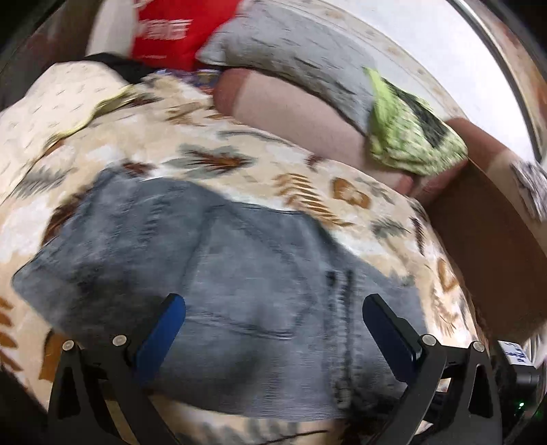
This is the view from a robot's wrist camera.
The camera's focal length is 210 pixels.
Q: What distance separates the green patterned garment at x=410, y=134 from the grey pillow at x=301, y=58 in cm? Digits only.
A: 40.4
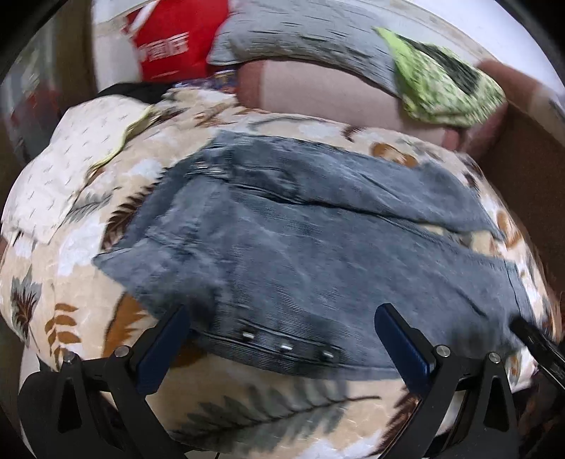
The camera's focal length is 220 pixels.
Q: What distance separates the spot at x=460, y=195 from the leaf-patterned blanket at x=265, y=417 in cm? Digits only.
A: 40.9
